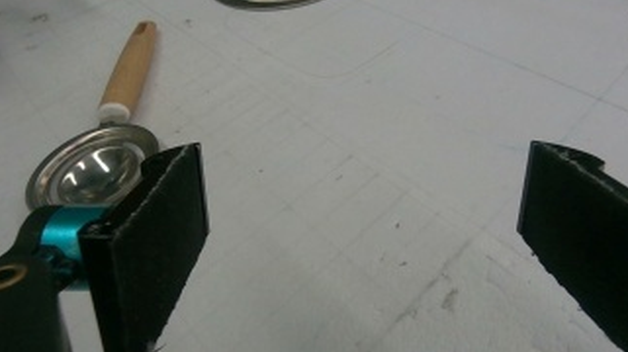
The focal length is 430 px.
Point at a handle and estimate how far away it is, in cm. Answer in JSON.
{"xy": [130, 67], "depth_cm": 29.3}
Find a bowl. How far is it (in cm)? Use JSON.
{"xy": [87, 175], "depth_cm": 23.8}
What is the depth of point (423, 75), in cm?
28.0
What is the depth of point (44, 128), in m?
0.284
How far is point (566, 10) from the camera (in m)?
0.318
